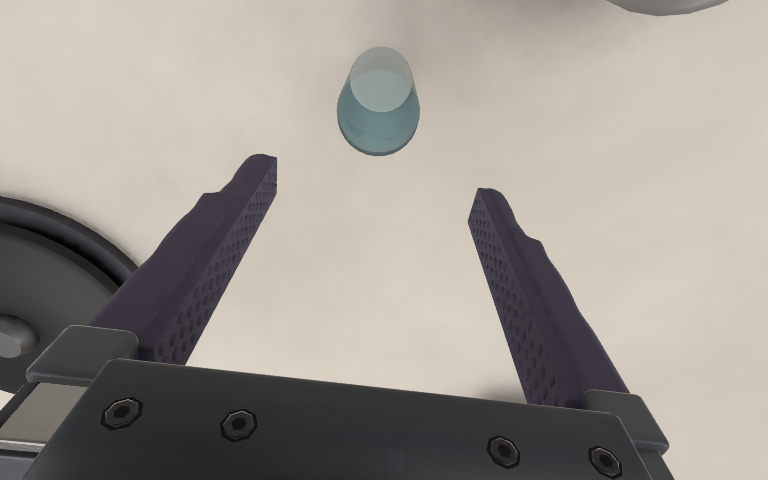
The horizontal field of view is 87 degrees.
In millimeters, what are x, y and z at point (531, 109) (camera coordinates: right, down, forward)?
(88, -78, 241)

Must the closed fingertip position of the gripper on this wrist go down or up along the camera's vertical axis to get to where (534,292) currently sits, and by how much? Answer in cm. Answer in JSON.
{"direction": "down", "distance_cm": 3.5}

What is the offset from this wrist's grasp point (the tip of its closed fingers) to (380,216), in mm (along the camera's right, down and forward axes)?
(1, 4, 114)

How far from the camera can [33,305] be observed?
29.1 centimetres

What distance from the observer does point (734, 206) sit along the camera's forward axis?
0.27m

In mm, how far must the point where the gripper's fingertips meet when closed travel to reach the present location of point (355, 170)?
101

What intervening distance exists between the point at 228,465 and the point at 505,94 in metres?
0.24

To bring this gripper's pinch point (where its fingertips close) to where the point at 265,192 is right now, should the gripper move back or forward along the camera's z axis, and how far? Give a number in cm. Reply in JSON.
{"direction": "back", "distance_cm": 1.9}

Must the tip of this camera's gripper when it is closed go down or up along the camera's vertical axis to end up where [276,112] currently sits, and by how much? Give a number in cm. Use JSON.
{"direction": "up", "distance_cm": 5.7}

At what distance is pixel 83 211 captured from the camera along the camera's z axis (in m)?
0.28

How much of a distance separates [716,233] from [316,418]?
1.103 feet

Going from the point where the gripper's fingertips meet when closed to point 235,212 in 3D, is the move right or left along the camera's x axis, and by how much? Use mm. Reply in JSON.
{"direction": "left", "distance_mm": 41}

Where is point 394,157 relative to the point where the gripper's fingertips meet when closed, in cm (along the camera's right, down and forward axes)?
(1.0, -3.2, 9.1)

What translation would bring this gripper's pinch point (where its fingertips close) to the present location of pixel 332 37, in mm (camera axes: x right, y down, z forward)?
(-25, -91, 55)

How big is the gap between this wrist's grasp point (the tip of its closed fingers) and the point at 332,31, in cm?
11.0

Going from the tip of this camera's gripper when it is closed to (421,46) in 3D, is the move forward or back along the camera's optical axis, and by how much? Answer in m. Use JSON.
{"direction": "forward", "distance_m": 0.057}

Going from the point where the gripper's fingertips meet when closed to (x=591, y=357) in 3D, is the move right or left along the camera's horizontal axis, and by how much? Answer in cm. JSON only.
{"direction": "right", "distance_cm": 5.0}

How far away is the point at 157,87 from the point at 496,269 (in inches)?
8.78

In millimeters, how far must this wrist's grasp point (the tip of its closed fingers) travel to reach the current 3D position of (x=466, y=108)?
108

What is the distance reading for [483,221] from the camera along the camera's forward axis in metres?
0.15
